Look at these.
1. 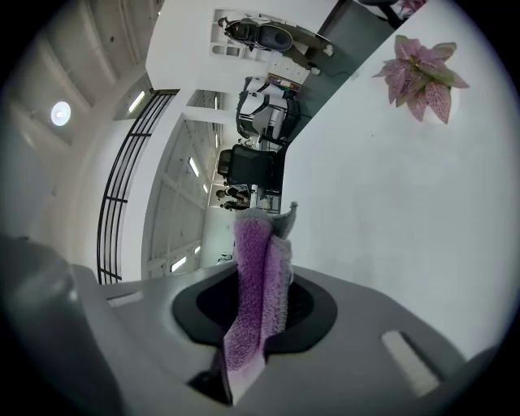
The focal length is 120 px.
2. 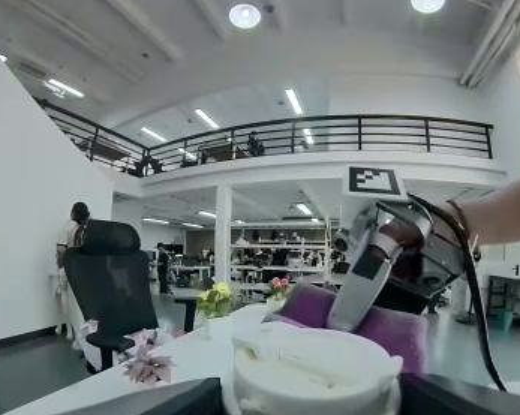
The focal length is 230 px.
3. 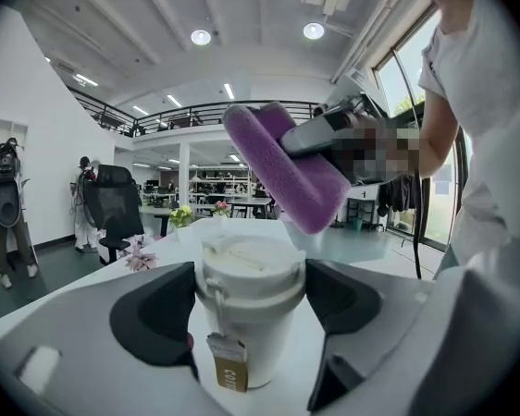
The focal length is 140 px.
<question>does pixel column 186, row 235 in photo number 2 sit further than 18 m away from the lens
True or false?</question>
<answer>False.</answer>
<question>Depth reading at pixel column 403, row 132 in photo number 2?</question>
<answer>Approx. 3.92 m.</answer>
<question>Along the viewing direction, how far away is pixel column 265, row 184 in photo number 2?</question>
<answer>Approx. 4.71 m.</answer>
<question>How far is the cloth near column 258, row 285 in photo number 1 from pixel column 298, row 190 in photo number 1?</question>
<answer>Approx. 0.30 m.</answer>
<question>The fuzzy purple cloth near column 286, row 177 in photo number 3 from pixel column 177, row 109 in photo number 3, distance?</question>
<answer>Approx. 5.72 m.</answer>
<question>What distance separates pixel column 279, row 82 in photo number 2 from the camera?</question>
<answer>Approx. 6.25 m.</answer>
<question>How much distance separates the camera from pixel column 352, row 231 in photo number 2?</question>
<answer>Approx. 0.23 m.</answer>
